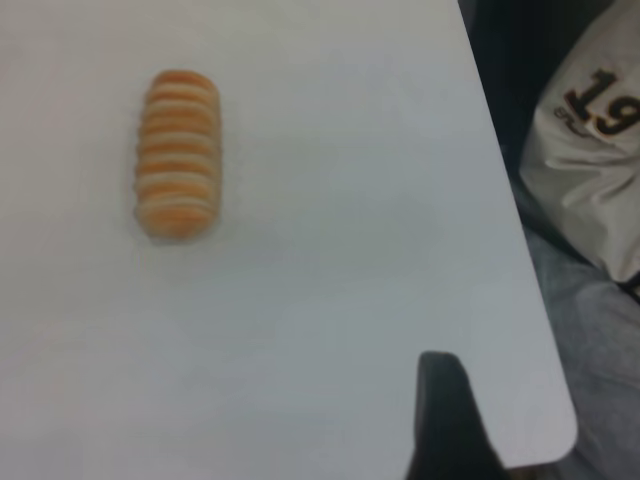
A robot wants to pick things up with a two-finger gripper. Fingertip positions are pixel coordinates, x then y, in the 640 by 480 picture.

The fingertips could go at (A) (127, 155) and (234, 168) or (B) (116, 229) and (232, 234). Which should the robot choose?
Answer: A

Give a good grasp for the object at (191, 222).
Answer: [[125, 156], [235, 163]]

